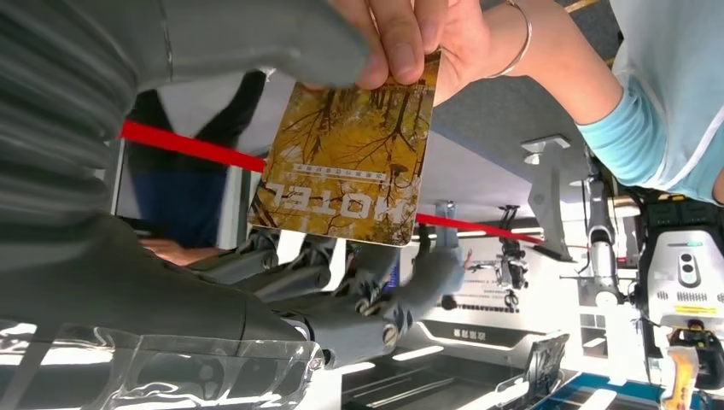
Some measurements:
Determine whether the point at 580,147 or the point at 611,231 is closer to the camera. Tell me briefly.
Answer: Looks like the point at 611,231.
What's the camera's distance to the point at 709,273? Report lengths in m. Answer in a sentence.
Answer: I'd say 1.39 m.
I want to know how far the point at 717,310 is from the camera. Report lengths in m. Tell me briefly.
Answer: Maybe 1.38 m.
